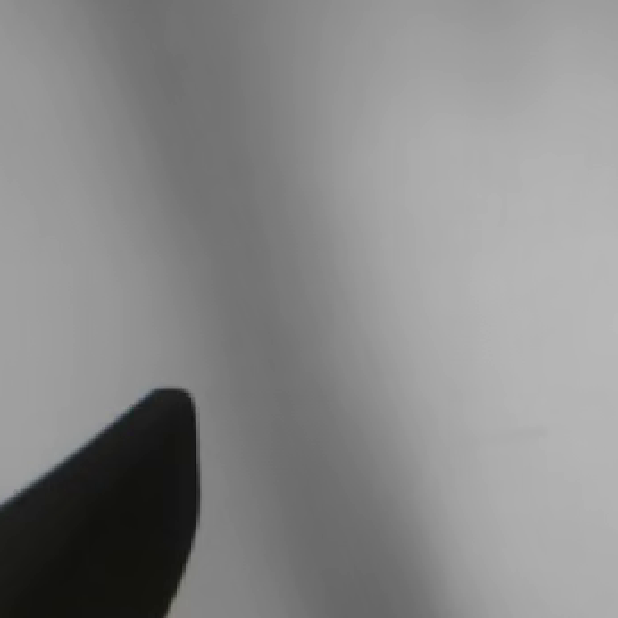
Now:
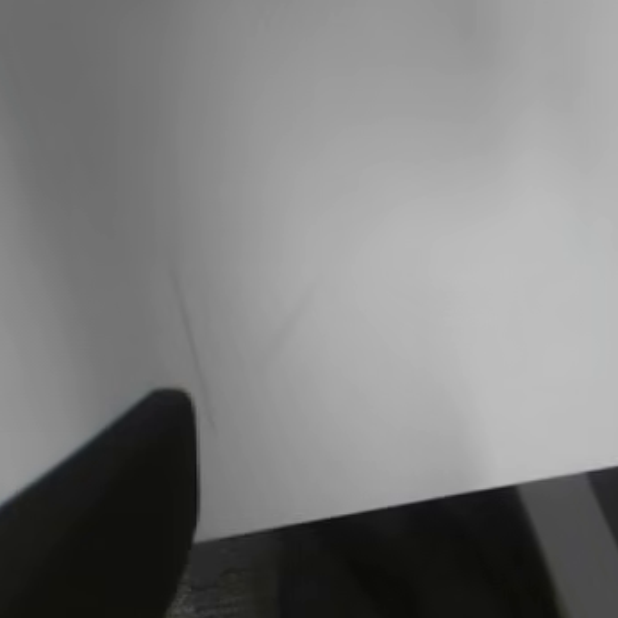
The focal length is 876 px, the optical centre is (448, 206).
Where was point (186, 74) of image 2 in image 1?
[407, 569]
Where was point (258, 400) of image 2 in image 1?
out of view
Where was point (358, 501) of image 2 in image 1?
out of view
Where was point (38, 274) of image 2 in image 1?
out of view
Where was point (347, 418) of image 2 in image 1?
out of view
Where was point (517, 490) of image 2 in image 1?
out of view
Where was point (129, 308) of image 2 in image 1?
out of view
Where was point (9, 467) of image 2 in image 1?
out of view
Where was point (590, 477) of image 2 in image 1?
out of view
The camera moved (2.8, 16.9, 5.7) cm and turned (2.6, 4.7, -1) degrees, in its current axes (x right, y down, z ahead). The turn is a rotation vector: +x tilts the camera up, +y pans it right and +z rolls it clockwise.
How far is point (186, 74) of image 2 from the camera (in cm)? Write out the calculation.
In image 1: (407, 569)
Lens distortion: small
Without the rotation = (407, 569) rotated by (-2.6, -4.7, 1) degrees = (326, 618)
Parallax in y = 618 − 74 = 544 px
Pixels from centre = 618 − 206 = 412 px
Depth = (focal length × move down − pixels from centre × move ahead) ÷ parallax = (876 × 16.9 − 412 × 5.7) ÷ 544 = (14804.4 − 2348.4) ÷ 544 = 12456 ÷ 544 = 22.9 cm
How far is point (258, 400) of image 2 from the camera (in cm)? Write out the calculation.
In image 1: out of view, so can't triangulate
Depth by eye ≈ 24.8 cm
